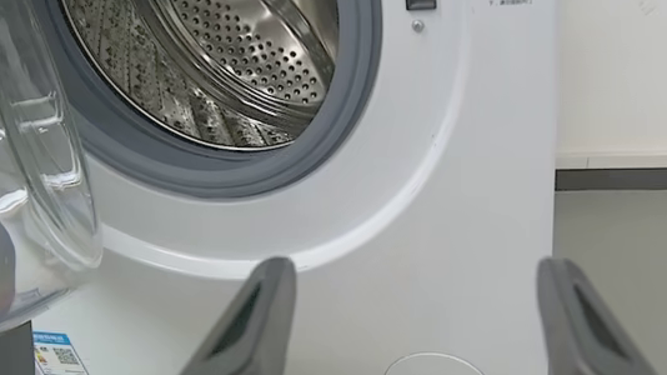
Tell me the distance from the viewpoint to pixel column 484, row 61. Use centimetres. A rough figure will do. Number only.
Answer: 45
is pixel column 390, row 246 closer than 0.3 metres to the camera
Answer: no
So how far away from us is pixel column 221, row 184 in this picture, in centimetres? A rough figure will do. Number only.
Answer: 59
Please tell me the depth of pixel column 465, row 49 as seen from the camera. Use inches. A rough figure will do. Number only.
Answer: 18
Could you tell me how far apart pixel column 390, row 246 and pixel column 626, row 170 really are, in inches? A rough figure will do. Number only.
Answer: 28
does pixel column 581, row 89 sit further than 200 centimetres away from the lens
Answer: no
